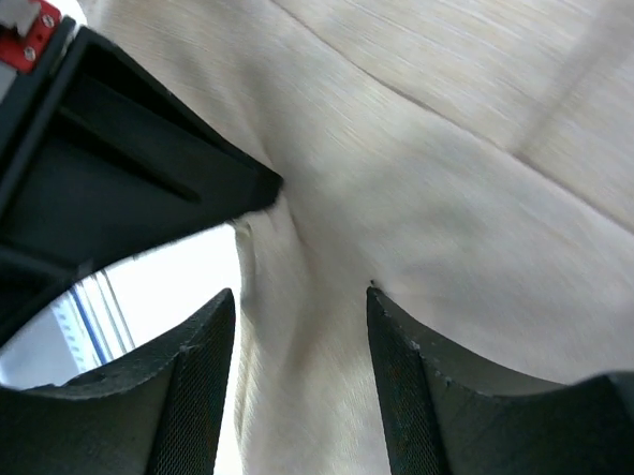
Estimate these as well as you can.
Give the depth of the surface at x=150, y=55 relative to the camera. Tell me briefly.
The depth is 186 mm.

Which sits further from the lens, the surface at x=295, y=45 or the surface at x=566, y=252? Tell me briefly.
My answer is the surface at x=295, y=45.

From the camera's point of view, how much farther is the surface at x=218, y=115 than the surface at x=450, y=97? Tell me briefly.
Depth difference is 57 mm.

Okay, the surface at x=363, y=228 versus the surface at x=377, y=89: which one's closer to the camera? Tell me briefly.
The surface at x=377, y=89, I think.

How much distance lies between the surface at x=377, y=89 and the surface at x=218, y=115, point to point? Tell me briefly.
Estimated: 75 mm.

Work out how far the surface at x=363, y=228 is from the surface at x=450, y=97. Tell me briefly.
Roughly 54 mm in a straight line.

